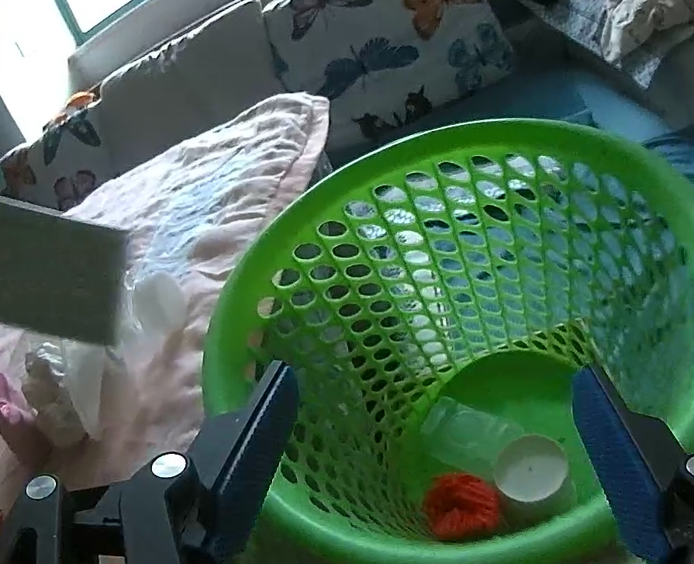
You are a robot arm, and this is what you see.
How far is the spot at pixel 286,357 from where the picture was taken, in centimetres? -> 29.5 cm
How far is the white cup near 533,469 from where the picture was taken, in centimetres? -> 28.7 cm
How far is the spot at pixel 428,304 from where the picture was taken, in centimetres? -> 38.4 cm
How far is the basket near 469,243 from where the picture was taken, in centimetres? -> 35.6 cm
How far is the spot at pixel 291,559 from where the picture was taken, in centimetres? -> 20.9 cm
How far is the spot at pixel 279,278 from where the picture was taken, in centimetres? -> 30.3 cm
